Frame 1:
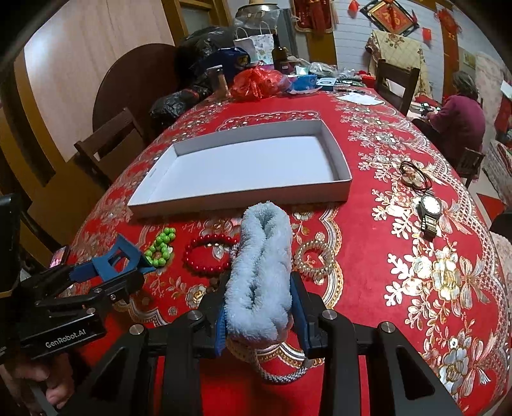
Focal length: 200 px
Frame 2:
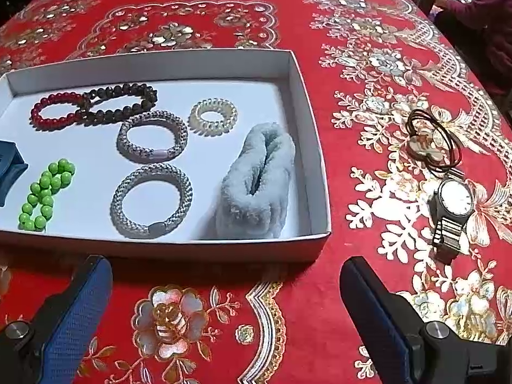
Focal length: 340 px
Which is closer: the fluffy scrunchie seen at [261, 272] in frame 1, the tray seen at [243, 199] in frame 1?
The fluffy scrunchie.
